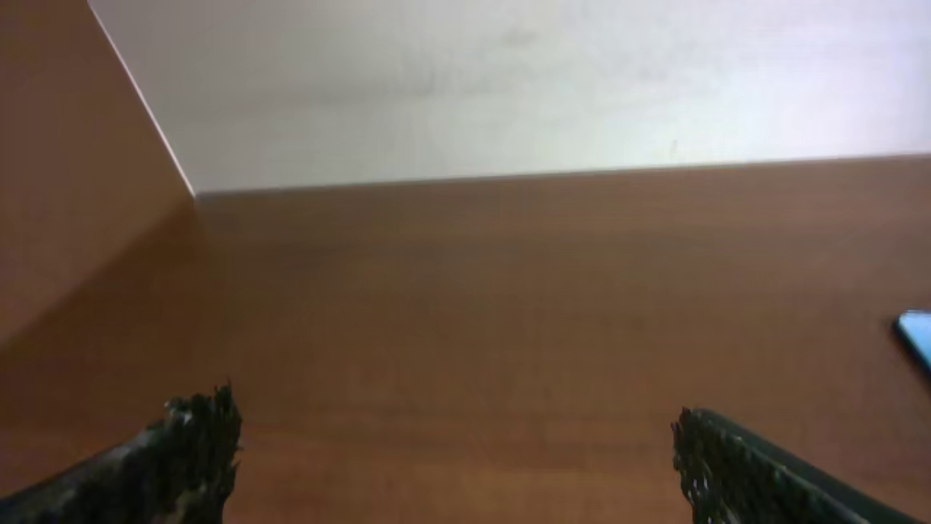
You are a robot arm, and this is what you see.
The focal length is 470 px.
Is the phone sitting left or right of the fingertips?
right

Along the gripper's pointing direction, would the phone lie beyond a 0.09m advance? Write 1 for yes and 0 for no.
1

